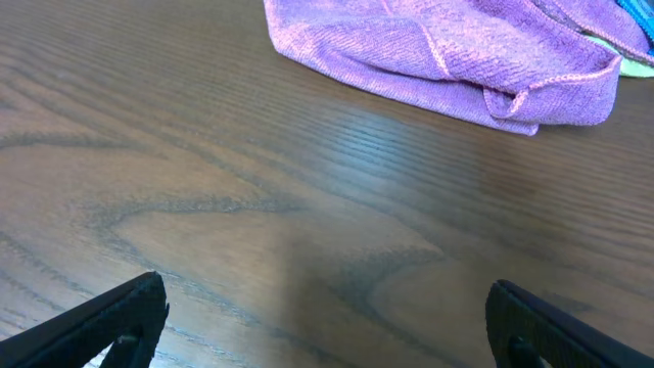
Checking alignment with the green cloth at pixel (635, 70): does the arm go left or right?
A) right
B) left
A)

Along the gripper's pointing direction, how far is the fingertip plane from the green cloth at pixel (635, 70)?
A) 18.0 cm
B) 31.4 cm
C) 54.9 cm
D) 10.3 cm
A)

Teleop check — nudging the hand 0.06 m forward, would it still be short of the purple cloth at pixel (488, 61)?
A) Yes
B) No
A)

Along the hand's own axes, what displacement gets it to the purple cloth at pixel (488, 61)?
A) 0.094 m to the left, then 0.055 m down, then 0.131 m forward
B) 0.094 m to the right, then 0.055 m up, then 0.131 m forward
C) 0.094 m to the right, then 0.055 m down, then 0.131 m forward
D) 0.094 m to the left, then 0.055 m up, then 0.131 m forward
B)

